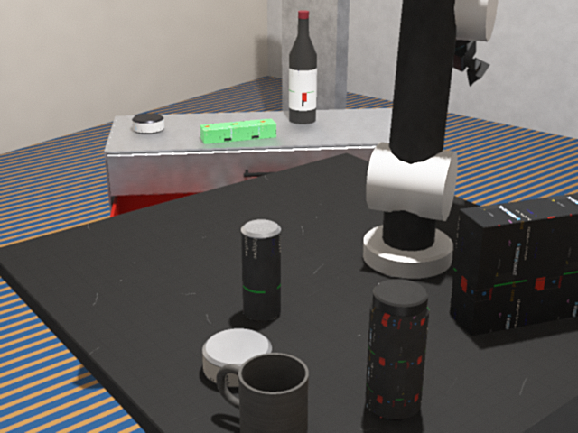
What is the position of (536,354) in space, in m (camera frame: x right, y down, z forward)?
(0.319, 0.177, 1.013)

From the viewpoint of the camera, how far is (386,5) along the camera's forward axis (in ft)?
14.247

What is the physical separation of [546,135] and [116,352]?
3.349m

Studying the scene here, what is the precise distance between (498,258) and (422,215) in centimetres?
18.6

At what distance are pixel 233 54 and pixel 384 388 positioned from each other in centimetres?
406.9

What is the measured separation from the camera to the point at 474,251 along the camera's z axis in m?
1.012

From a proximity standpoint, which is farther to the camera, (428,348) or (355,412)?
(428,348)

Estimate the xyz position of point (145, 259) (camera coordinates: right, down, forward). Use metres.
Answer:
(-0.228, 0.068, 1.252)

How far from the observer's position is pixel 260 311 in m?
1.071

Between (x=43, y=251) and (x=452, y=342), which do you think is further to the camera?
(x=43, y=251)

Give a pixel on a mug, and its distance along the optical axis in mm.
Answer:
(269,405), 815 mm

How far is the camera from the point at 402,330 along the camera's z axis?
0.835 metres

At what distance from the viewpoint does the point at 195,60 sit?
4.508m

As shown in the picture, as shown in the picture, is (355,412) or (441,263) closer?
(355,412)

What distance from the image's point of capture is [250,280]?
105.5 centimetres

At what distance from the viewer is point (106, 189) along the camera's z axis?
327.5 cm

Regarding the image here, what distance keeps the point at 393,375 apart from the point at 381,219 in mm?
563

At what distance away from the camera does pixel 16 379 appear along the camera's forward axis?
207.1 centimetres
